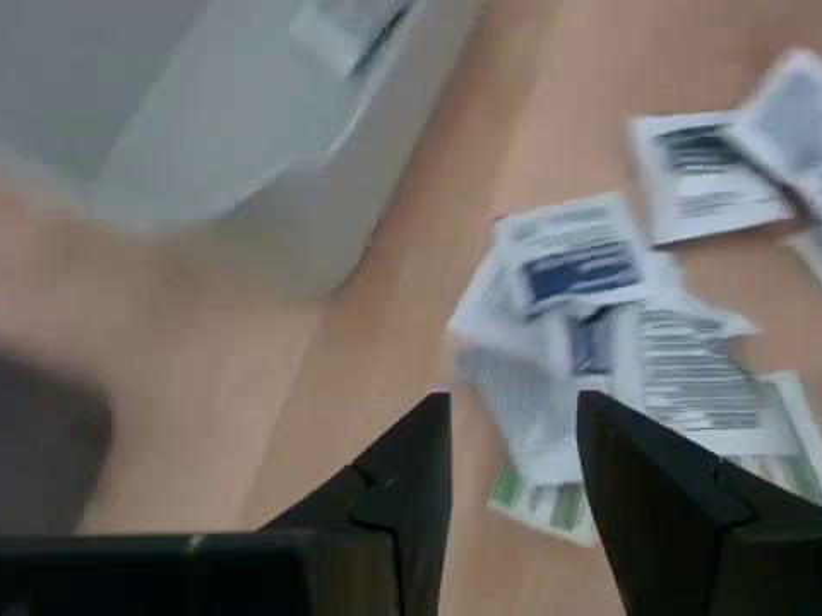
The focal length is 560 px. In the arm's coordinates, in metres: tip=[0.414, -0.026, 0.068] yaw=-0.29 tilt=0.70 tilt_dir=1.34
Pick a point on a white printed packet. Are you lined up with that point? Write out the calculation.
White printed packet: pixel (714, 197)
Spot straight below the gripper: (503, 448)
Gap right in the image ≈ 0.075 m
Gap up in the image ≈ 0.082 m
Image right, in the arm's axes = (cos(yaw), sin(yaw)) = (cos(-0.29), sin(-0.29)) = (0.958, -0.286)
Image up, in the arm's axes = (-sin(yaw), cos(yaw)) = (0.286, 0.958)
Move = gap right × image right + gap up × image up = 0.075 × (0.958, -0.286) + 0.082 × (0.286, 0.958) = (0.095, 0.057) m
Goal = tip + move = (0.414, -0.026) + (0.095, 0.057) = (0.509, 0.031) m
Length of the move = √(0.095² + 0.057²) = 0.111 m
Lined up (within 0.02 m)? 0.111 ≥ 0.02, so no
